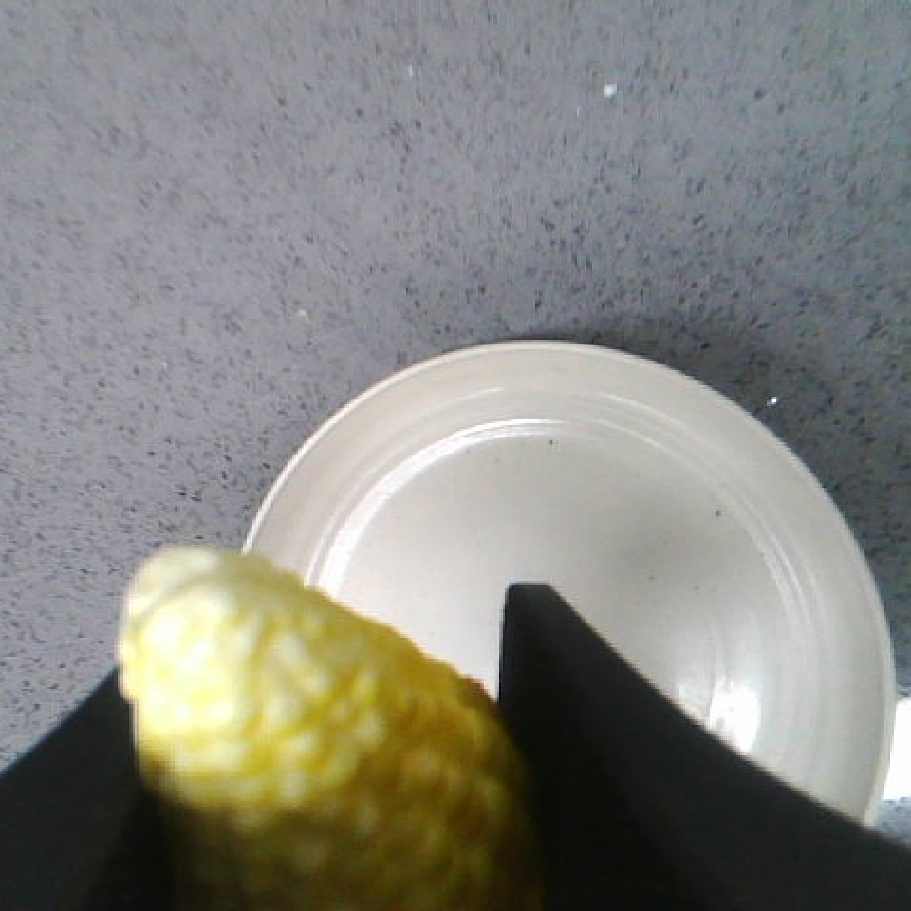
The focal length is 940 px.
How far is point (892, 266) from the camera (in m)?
0.299
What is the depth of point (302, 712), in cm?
8.4
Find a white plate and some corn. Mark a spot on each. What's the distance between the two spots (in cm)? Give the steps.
White plate: at (581, 469), depth ≈ 30.7 cm
Corn: at (329, 769), depth ≈ 8.3 cm
Gap across the image ≈ 7.6 cm
Depth gap = 30.7 - 8.3 = 22.4 cm
Distance = √(gap across the image² + depth gap²) = √(7.6² + 22.4²) = 23.7 cm
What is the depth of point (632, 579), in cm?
30.1
